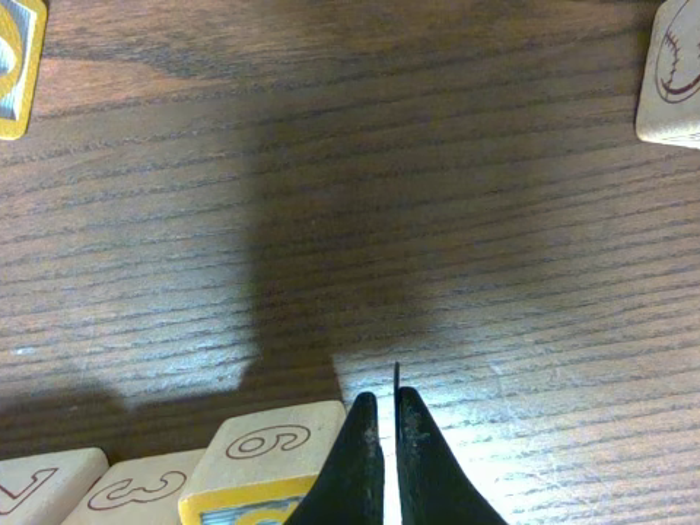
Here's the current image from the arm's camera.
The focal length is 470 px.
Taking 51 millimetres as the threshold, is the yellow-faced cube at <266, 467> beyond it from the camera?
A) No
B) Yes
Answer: B
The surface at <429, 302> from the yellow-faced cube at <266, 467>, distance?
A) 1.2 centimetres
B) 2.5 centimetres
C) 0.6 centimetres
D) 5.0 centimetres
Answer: D
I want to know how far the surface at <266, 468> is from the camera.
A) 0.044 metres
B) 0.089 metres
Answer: B
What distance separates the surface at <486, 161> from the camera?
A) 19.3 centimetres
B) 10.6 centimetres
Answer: B
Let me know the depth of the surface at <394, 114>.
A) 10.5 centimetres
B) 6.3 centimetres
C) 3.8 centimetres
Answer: A
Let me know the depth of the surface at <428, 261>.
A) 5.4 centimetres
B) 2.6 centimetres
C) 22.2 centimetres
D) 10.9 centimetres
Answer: D
